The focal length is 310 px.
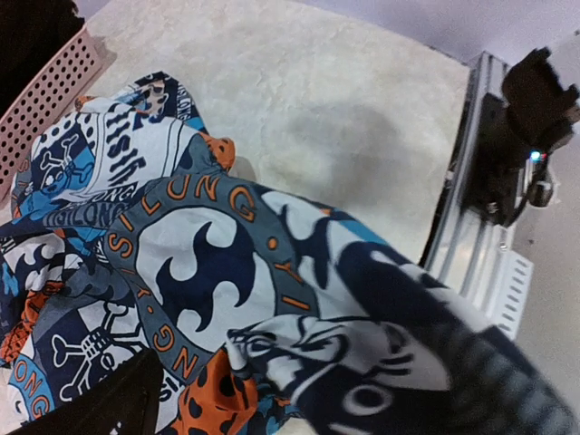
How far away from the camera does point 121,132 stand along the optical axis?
0.261 meters

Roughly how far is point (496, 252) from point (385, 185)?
0.482ft

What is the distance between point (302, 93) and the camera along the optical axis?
0.358 metres

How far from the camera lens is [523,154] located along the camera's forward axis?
10.47 inches

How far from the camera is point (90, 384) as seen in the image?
0.173m

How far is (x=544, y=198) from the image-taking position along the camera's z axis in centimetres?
30.4

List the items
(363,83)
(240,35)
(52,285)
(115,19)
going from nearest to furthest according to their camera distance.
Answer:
(52,285)
(363,83)
(240,35)
(115,19)

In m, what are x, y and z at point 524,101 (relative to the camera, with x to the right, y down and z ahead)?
(0.224, -0.105, 0.220)

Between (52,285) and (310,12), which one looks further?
(310,12)

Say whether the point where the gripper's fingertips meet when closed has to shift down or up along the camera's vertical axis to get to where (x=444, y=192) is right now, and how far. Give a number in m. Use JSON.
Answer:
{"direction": "up", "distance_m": 0.075}

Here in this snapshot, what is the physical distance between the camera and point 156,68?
382 mm

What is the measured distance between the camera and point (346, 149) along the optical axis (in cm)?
32.9

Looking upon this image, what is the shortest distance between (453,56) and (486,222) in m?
0.298

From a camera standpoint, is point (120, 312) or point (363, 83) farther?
point (363, 83)

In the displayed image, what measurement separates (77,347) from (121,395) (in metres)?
0.182

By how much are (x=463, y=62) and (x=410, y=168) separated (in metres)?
0.258

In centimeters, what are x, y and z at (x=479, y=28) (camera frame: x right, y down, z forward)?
(30.9, -29.6, 36.9)

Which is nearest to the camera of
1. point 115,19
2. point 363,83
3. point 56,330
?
point 56,330

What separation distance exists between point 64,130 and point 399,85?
0.419m

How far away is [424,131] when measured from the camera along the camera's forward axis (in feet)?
1.110

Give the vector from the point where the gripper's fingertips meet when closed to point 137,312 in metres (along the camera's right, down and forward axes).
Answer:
(-0.121, 0.027, 0.126)

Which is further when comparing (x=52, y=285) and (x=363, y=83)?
(x=363, y=83)

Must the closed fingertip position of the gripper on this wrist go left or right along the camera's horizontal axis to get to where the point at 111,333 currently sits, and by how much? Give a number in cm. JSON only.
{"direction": "left", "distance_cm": 13.9}

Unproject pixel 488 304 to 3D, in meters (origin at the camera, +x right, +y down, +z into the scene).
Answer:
(0.207, 0.095, 0.263)

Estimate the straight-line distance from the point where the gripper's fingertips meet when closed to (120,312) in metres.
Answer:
0.188

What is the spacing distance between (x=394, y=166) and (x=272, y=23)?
0.961ft

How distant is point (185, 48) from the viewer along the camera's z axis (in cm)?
39.6
